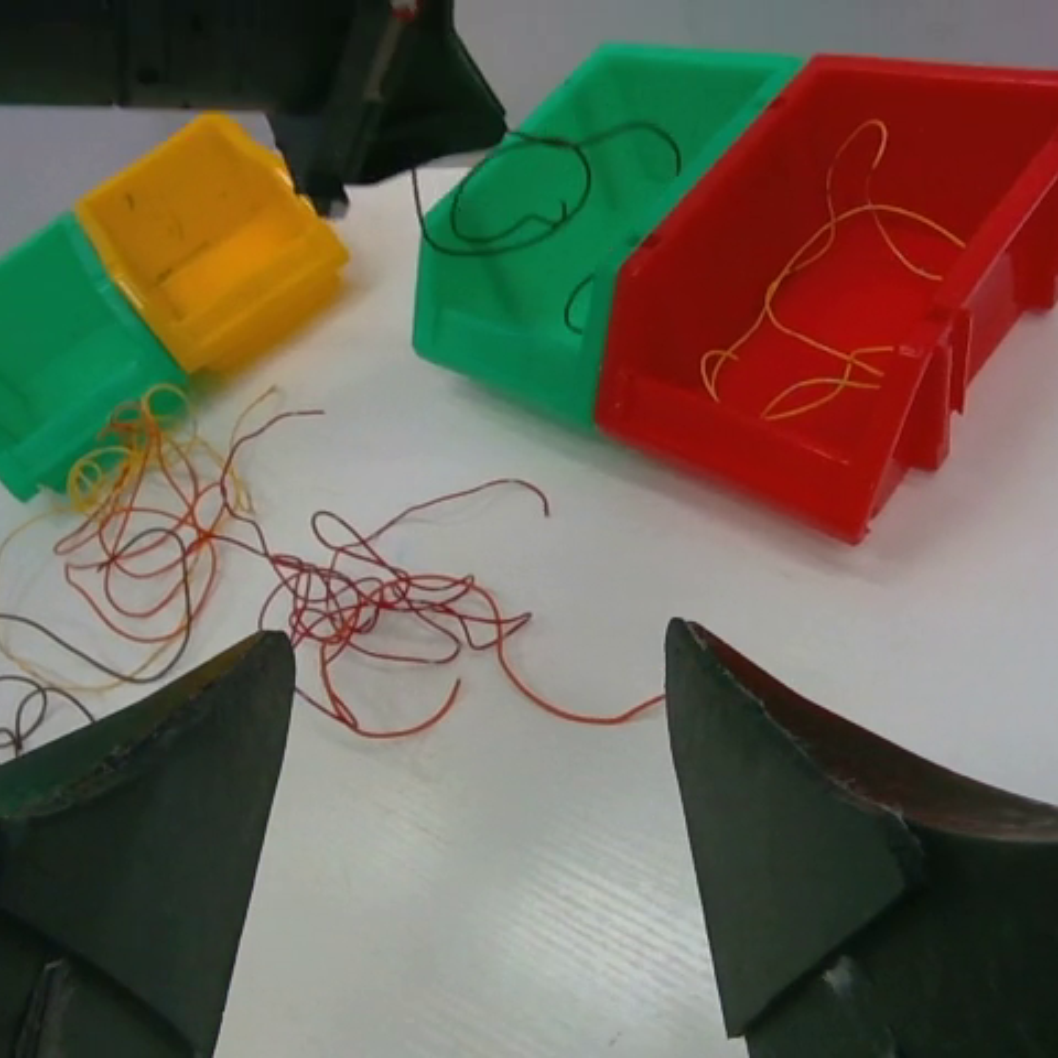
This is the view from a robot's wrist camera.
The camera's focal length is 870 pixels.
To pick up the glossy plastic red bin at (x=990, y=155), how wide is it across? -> That'd be about 0.128 m.
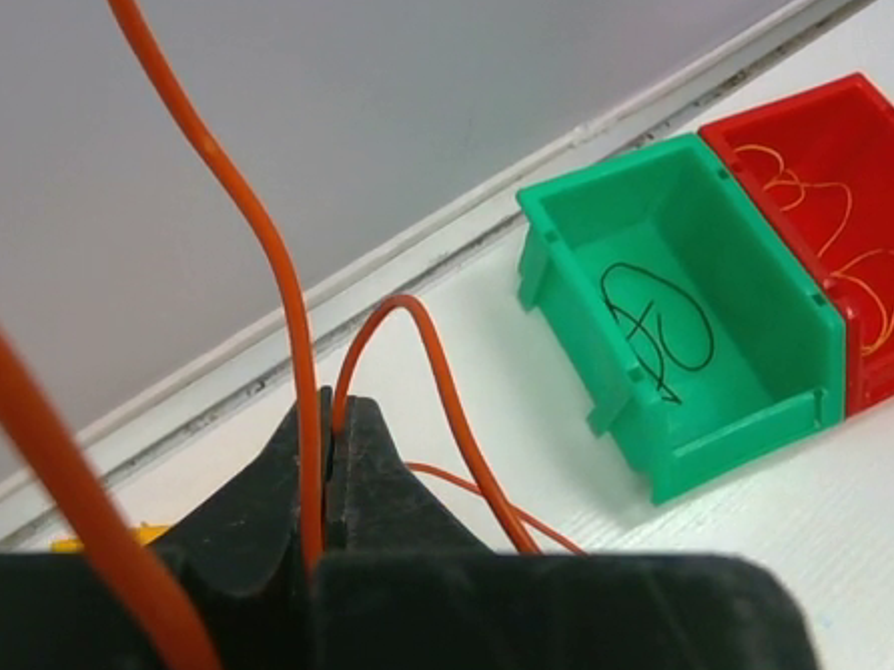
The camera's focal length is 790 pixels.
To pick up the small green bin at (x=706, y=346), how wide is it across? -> That'd be about 0.130 m.
